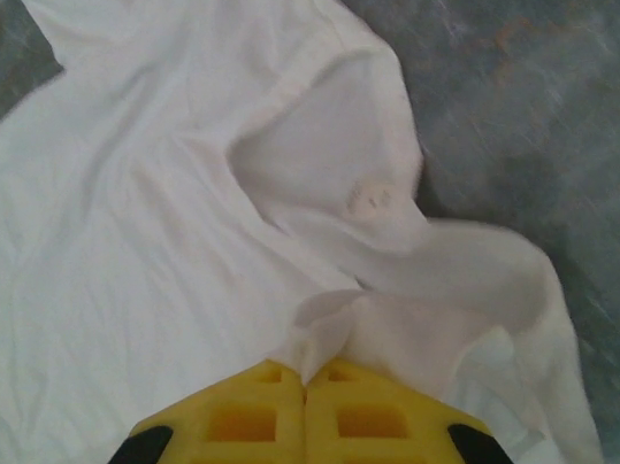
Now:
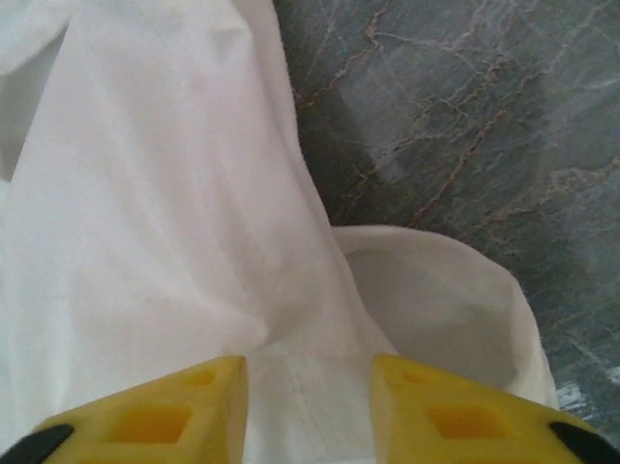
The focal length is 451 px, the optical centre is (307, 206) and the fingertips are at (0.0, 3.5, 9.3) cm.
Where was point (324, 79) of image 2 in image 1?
[443, 143]
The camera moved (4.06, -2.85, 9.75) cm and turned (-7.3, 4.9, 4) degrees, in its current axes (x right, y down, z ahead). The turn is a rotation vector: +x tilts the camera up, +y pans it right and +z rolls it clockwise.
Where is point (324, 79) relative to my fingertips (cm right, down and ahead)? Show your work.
In image 1: (443, 143)
Lens distortion: small
With the camera's turn undone = (443, 143) rotated by (7.3, -4.9, -4) degrees = (398, 77)
Parallax in x = 398 − 324 = 74 px
Pixels from centre = 398 − 307 = 91 px
Depth = (focal length × move right − pixels from centre × move ahead) / parallax = (451 × 4.06 − 91 × 9.75) / 74 = (1831.06 − 887.25) / 74 = 943.81 / 74 = 12.8 cm
Right of the camera = (x − centre x) × depth / focal length = (324 − 307) × 12.8 / 451 = 0.5 cm
Down from the camera = (y − centre y) × depth / focal length = (79 − 206) × 12.8 / 451 = -3.6 cm
From the fingertips = (right, down, depth) − fingertips = (0.5, -3.6, 12.8) − (0.0, 3.5, 9.3) = (0.5, -7.1, 3.5) cm
Would the fingertips close on that exact spot? no
